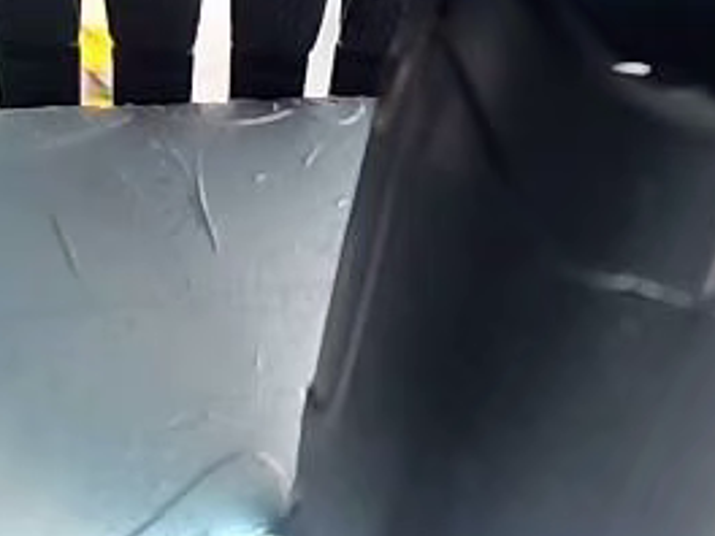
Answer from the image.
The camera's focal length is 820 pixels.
Input: How far apart, point to point, are the surface at (x=499, y=220) and the surface at (x=291, y=171)?
Output: Around 0.069 m, point to point.
Input: Depth of the surface at (x=101, y=125) from the viewer?
Output: Estimated at 0.120 m.
Input: how far away is the surface at (x=77, y=480) from the camera in this shot
Output: About 0.105 m from the camera.
Input: Given the surface at (x=318, y=147) and the surface at (x=499, y=220), return the one farther from the camera.
Output: The surface at (x=318, y=147) lies farther out.
Input: Which is nearest the camera out of the surface at (x=691, y=28) and the surface at (x=291, y=171)?
Output: I'd say the surface at (x=691, y=28).
